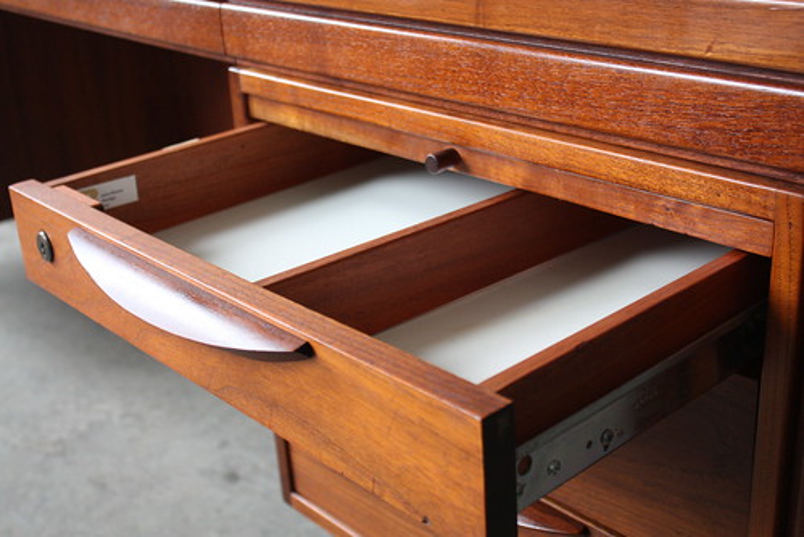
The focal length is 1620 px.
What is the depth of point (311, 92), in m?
1.274
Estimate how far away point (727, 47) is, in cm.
95.3
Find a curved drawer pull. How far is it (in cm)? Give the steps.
Pixel: (181, 305)
Edge pixels: (68, 237), (306, 357)
Span in pixels = sqrt((306 - 68)^2 + (357 - 237)^2) = 267 px
Real span: about 17.0 cm
Distance from the camera = focal length * real span / span in pixels = 1620 * 17.0 / 267 = 103.1 cm
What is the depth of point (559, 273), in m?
1.159
